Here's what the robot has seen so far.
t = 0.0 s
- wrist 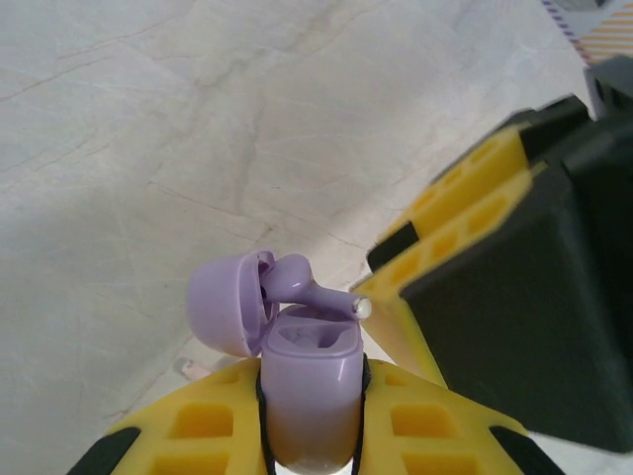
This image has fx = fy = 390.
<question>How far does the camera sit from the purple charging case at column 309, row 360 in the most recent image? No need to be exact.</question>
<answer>67 millimetres</answer>
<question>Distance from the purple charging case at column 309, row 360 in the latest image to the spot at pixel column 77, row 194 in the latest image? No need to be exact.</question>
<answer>134 millimetres</answer>
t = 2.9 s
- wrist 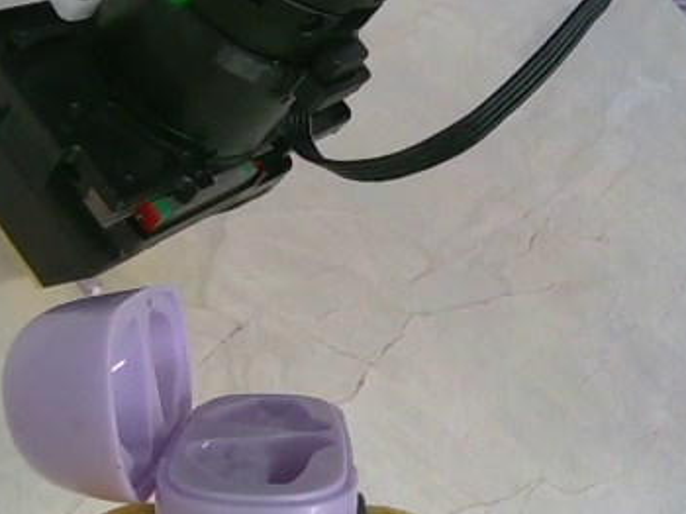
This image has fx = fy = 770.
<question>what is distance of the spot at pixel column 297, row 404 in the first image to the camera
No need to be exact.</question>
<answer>67 millimetres</answer>
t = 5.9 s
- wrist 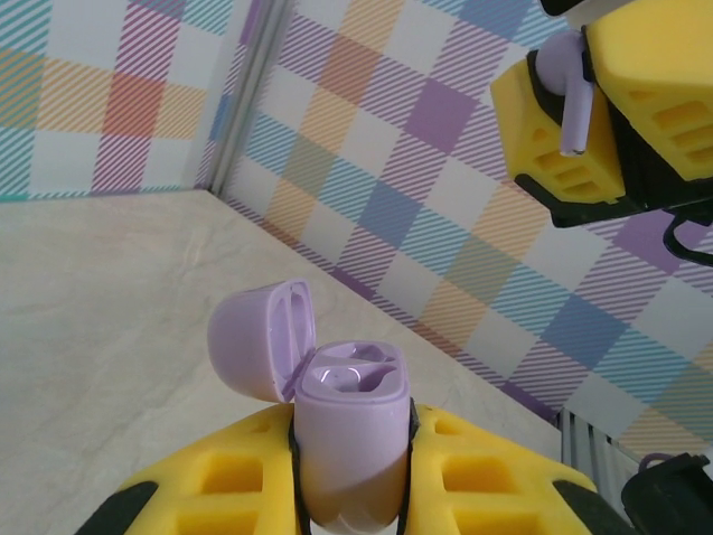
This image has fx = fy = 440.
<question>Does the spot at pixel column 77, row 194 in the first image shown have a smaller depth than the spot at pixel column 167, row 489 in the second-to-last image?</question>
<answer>No</answer>
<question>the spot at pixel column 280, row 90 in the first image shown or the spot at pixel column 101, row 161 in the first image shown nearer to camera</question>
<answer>The spot at pixel column 101, row 161 in the first image shown</answer>
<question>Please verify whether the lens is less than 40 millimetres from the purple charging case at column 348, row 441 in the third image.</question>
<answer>No</answer>
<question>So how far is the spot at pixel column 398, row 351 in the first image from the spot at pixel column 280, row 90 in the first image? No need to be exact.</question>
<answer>171 millimetres</answer>
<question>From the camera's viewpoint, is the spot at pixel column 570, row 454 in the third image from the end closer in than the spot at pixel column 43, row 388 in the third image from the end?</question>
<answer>No</answer>
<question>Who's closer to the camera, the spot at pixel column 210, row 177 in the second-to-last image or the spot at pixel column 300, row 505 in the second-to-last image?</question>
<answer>The spot at pixel column 300, row 505 in the second-to-last image</answer>
